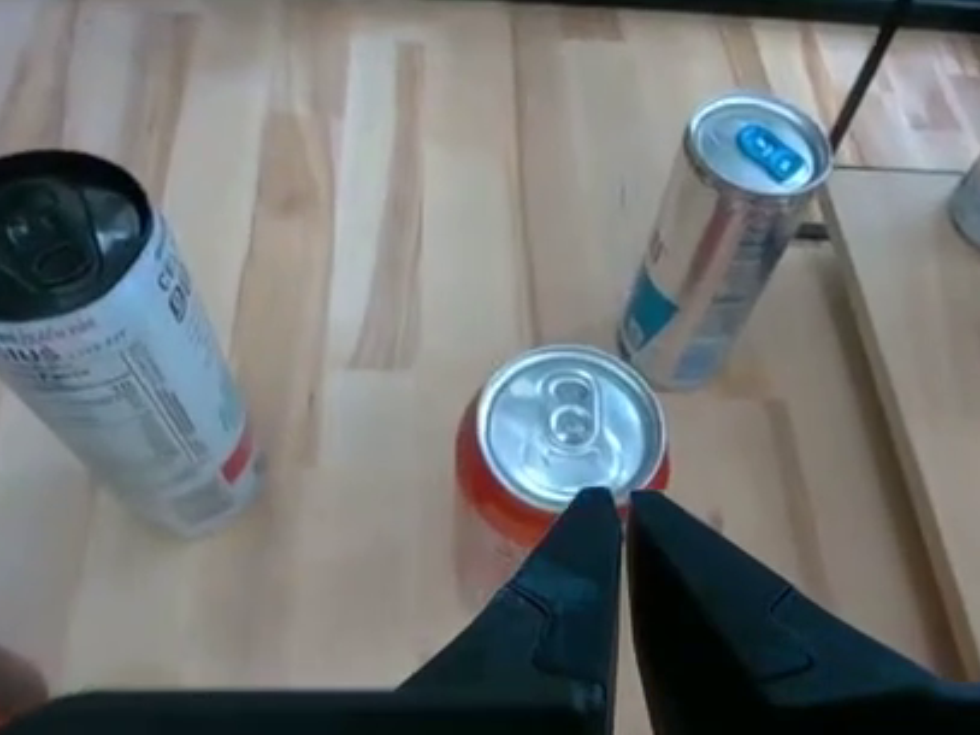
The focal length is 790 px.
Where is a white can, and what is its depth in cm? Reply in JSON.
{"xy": [51, 273], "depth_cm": 19.0}
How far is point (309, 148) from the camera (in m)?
0.426
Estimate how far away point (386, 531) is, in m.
0.325
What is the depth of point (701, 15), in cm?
53.1
